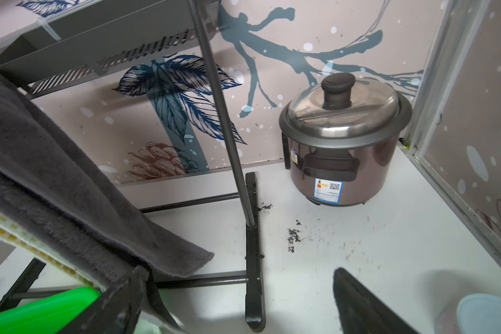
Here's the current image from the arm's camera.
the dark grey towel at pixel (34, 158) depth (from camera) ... 18.0 centimetres
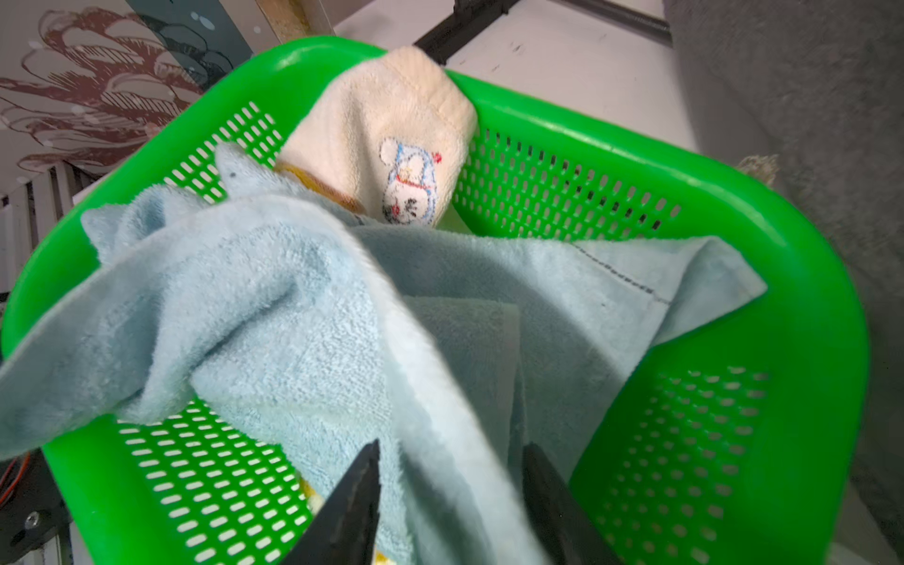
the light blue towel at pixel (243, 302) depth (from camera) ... 13.0 centimetres
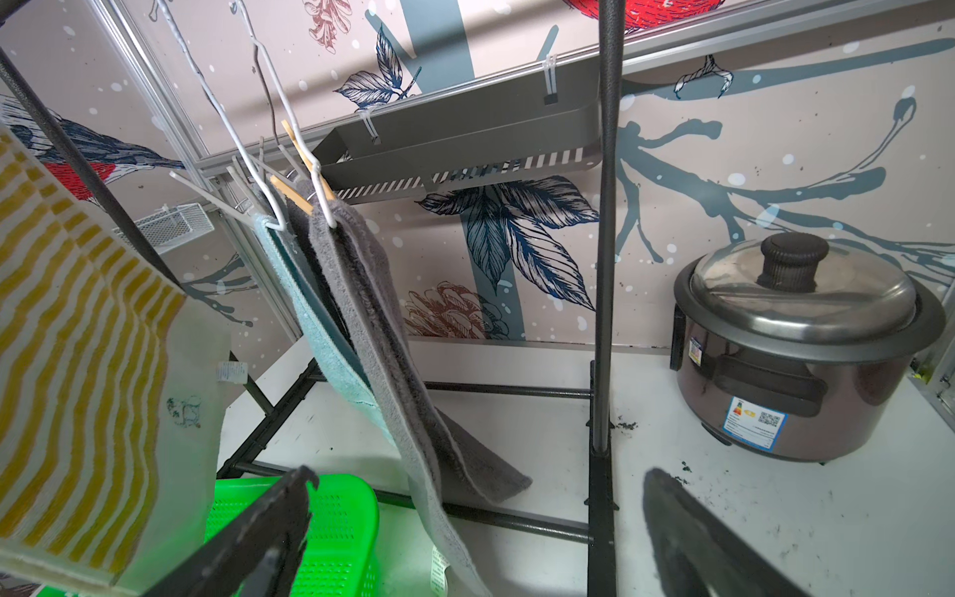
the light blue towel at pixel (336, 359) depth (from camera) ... 31.6 centimetres
